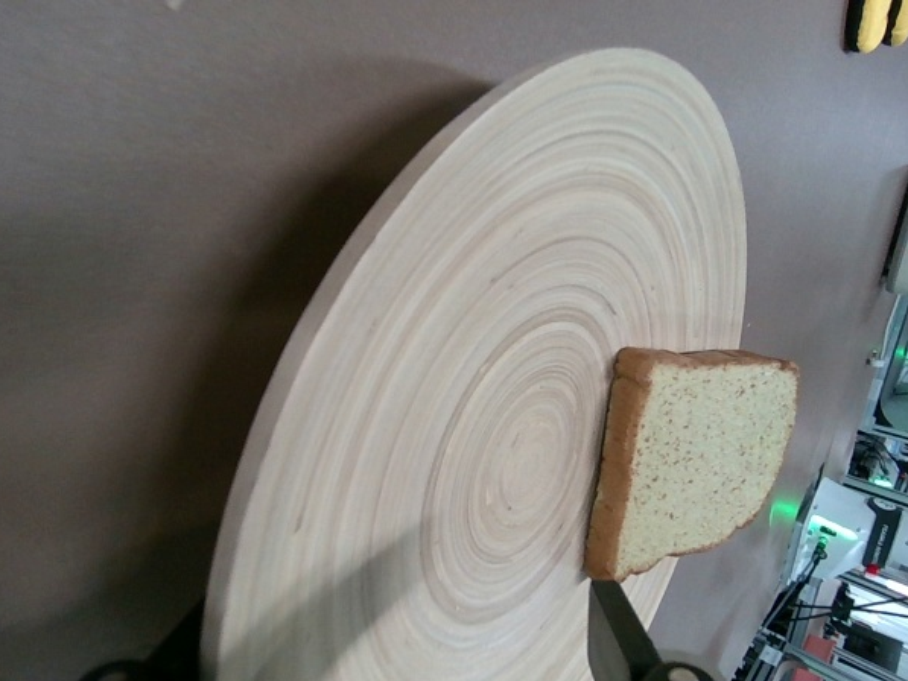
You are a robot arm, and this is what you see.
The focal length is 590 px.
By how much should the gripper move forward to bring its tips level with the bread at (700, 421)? 124 mm
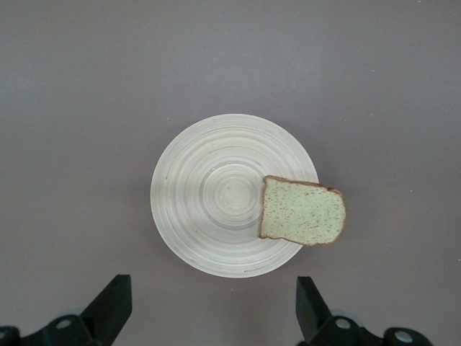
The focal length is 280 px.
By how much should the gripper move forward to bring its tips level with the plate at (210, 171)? 350 mm
